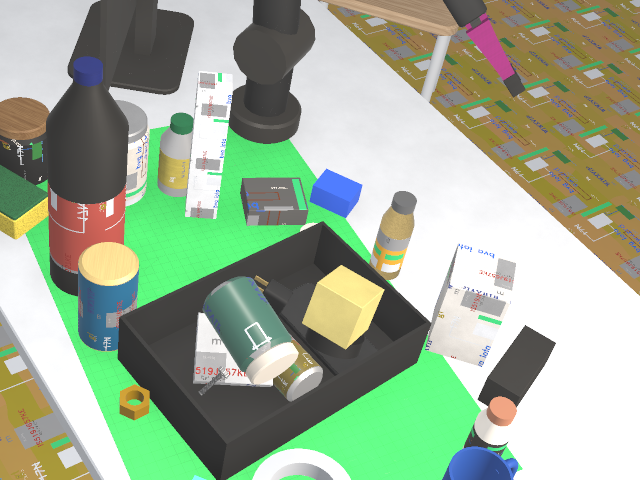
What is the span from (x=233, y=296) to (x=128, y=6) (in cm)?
55.8

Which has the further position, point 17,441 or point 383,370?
point 17,441

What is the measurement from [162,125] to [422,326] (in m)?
0.534

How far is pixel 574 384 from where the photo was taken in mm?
1266

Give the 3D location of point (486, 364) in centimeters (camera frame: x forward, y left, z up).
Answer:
(126.6, -20.7, -15.5)

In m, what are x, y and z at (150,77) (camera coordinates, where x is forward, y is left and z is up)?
(1.550, 0.258, 0.248)

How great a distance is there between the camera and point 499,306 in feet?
3.885

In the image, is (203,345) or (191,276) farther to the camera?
(191,276)

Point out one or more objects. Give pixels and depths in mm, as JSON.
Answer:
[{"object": "plug", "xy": [275, 294], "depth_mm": 1182}, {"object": "box", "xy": [208, 144], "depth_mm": 1275}]

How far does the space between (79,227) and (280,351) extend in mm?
275

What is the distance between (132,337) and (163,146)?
0.317 meters

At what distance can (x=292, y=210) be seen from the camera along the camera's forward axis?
136.4 cm

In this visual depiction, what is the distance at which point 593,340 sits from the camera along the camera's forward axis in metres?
1.325

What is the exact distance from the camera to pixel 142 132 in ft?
4.218

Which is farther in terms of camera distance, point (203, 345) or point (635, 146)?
point (635, 146)

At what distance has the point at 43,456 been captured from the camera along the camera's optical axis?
2030mm

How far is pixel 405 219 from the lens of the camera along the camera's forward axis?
1.271 metres

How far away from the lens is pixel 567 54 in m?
3.436
